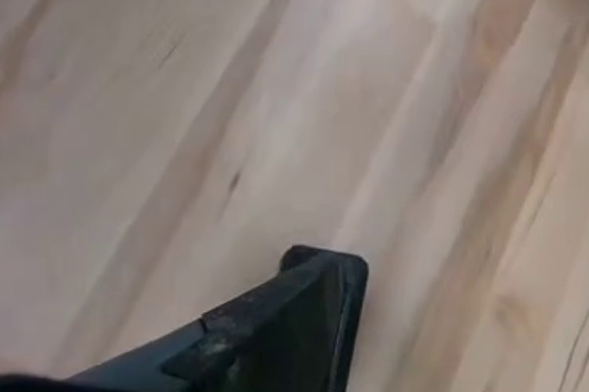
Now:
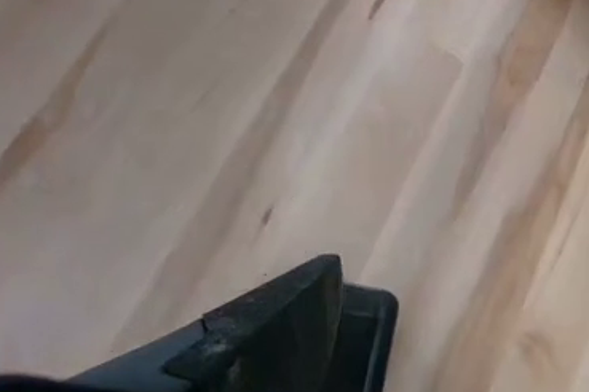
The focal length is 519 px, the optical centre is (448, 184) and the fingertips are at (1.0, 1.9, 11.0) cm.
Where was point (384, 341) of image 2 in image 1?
[354, 306]
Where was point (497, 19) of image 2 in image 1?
out of view
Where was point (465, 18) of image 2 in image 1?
out of view
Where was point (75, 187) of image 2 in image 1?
[31, 150]
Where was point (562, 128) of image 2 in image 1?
[538, 91]
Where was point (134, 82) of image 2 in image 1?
[91, 39]
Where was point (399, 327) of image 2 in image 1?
[370, 292]
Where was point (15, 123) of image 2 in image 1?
out of view
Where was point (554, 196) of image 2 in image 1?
[530, 161]
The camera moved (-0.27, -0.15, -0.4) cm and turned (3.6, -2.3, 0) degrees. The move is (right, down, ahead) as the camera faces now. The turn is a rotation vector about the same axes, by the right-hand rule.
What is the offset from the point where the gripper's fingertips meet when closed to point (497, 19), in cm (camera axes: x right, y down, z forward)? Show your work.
Match in image 1: out of view, so can't triangulate
Depth ~ 32.6 cm
Right of the camera = (x - centre x) * depth / focal length = (497 - 448) * 32.6 / 519 = 3.1 cm
Down from the camera = (y - centre y) * depth / focal length = (19 - 184) * 32.6 / 519 = -10.4 cm
Offset = (right, down, depth) - fingertips = (3.1, -10.4, 32.6) - (1.0, 1.9, 11.0) = (2.1, -12.3, 21.6) cm
Between the fingers? no
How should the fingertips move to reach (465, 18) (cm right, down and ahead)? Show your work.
Match in image 1: out of view, so can't triangulate
Depth ~ 32.0 cm
Right of the camera = (x - centre x) * depth / focal length = (465 - 448) * 32.0 / 519 = 1.0 cm
Down from the camera = (y - centre y) * depth / focal length = (18 - 184) * 32.0 / 519 = -10.2 cm
Offset = (right, down, depth) - fingertips = (1.0, -10.2, 32.0) - (1.0, 1.9, 11.0) = (0.0, -12.1, 21.0) cm
Between the fingers? no
